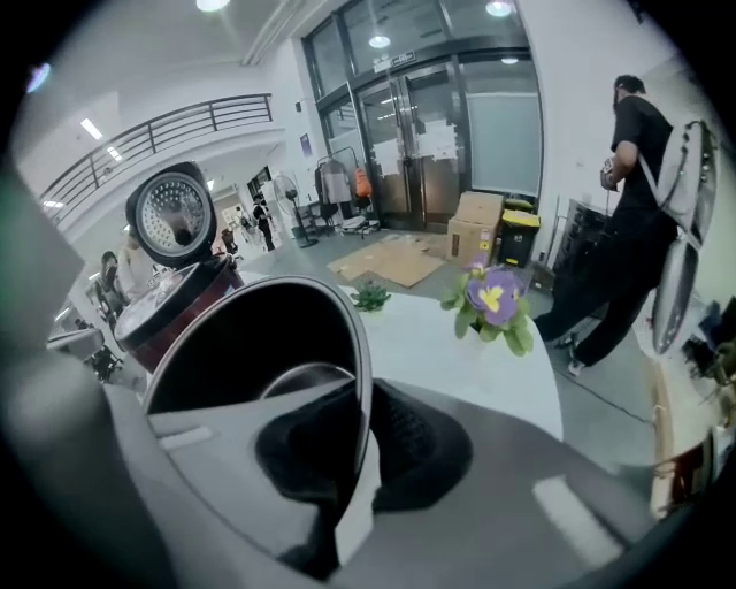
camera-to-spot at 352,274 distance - 2.1 m
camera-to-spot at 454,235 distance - 1.7 m
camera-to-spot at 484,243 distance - 1.5 m
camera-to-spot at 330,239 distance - 3.4 m
